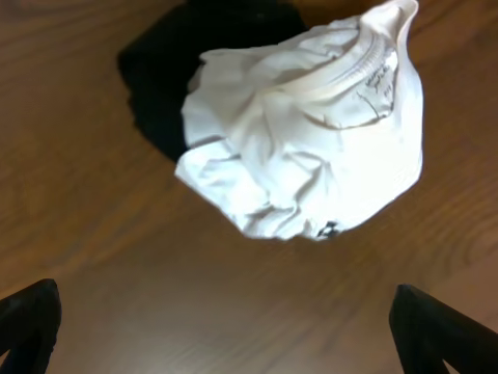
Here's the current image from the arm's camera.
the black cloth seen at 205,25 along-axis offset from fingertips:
28.0 cm
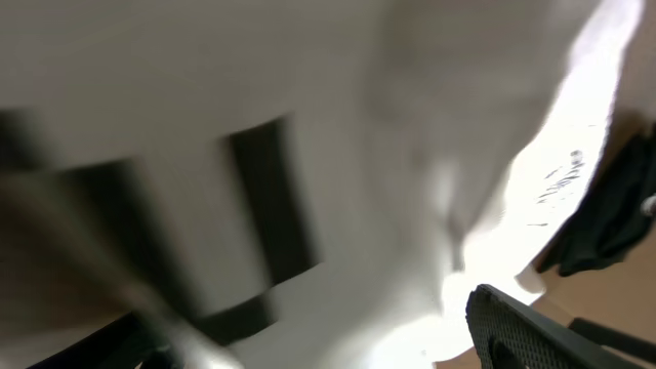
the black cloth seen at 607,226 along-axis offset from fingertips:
24.9 cm
